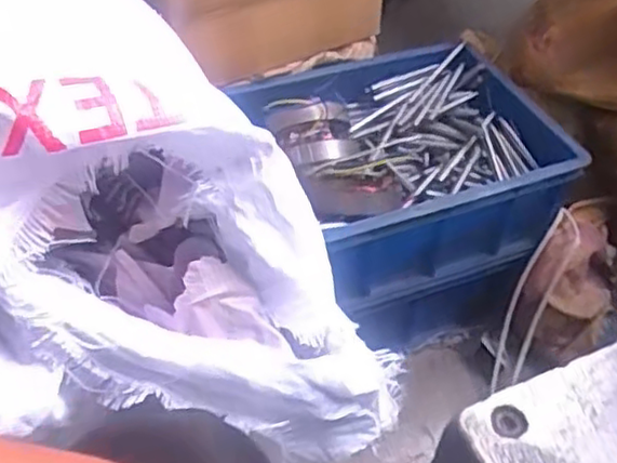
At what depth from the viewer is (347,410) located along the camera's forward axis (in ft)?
2.232

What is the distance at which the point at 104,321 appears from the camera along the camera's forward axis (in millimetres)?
629

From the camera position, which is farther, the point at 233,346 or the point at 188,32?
the point at 188,32

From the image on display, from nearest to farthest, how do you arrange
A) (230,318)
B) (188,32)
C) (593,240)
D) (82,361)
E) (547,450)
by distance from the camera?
(547,450) < (82,361) < (230,318) < (188,32) < (593,240)

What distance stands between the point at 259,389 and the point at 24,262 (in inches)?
8.85

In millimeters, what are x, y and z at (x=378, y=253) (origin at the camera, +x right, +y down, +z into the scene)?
(80, 24, 832)

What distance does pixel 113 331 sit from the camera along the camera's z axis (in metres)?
0.631

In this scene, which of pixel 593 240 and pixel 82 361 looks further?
pixel 593 240

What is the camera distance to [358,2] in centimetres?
99.2

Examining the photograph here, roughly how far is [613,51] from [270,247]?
0.636 metres

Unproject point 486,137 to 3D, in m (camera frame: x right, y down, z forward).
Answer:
(0.243, -0.128, 0.977)

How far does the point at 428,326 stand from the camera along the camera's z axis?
3.476ft

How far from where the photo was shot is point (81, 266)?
2.325 feet

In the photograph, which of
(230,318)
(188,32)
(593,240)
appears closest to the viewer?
(230,318)

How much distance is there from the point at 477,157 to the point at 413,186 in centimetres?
9.3

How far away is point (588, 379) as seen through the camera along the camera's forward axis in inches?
19.13

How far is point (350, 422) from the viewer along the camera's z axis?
2.269 feet

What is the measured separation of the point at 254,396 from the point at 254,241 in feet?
0.439

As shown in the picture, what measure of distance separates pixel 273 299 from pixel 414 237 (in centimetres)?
22.6

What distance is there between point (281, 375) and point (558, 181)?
1.499 ft

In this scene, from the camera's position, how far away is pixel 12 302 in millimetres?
559

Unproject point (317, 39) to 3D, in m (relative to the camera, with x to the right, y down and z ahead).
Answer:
(0.012, -0.278, 1.022)

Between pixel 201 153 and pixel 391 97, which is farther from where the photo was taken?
pixel 391 97
